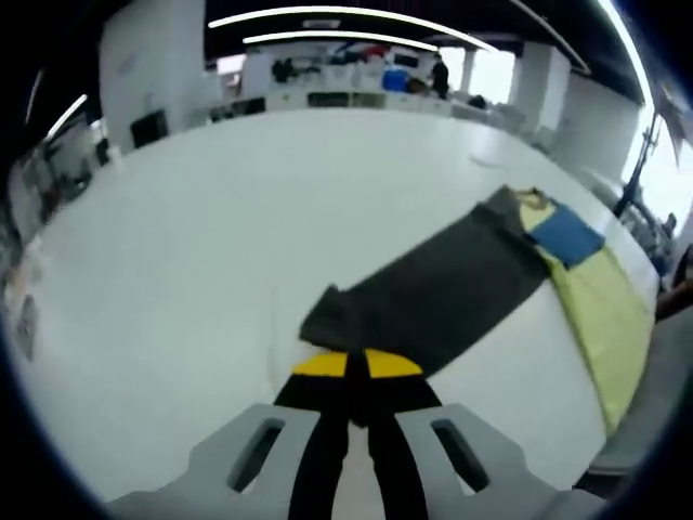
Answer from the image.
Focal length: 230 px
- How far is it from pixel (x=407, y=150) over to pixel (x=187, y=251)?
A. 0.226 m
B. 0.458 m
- B. 0.458 m
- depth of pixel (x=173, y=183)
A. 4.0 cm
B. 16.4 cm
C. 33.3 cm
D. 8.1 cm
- C. 33.3 cm
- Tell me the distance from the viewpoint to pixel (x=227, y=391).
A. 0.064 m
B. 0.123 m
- B. 0.123 m
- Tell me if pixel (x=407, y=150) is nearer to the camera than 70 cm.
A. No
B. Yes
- B. Yes
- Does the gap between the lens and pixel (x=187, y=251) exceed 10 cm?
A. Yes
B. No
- A. Yes
